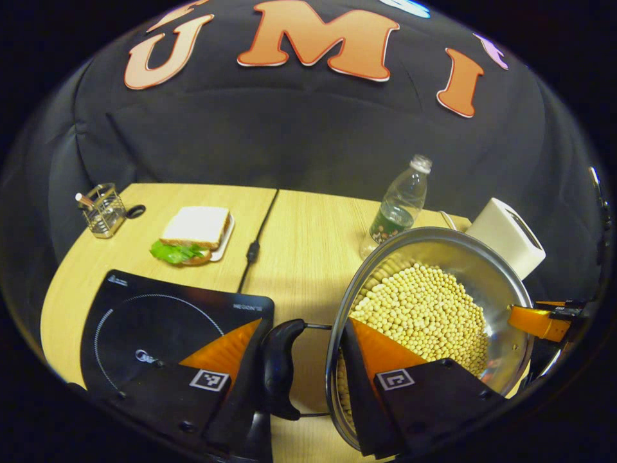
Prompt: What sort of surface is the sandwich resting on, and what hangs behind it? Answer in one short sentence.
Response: It is on a light wooden table with a dark cloth backdrop behind it.

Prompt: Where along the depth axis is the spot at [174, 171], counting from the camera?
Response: 552 mm

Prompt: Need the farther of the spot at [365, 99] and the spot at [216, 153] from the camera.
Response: the spot at [216, 153]

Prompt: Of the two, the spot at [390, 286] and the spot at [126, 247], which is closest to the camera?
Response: the spot at [390, 286]

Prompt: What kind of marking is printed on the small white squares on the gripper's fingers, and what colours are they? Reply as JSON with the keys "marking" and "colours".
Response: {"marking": "square fiducial tag pattern", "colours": ["black", "white"]}

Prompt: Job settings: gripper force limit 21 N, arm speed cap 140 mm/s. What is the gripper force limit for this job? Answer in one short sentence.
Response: The gripper force limit is 21 N.

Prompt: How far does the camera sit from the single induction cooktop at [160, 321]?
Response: 166 mm

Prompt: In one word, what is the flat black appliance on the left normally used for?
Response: Cooking

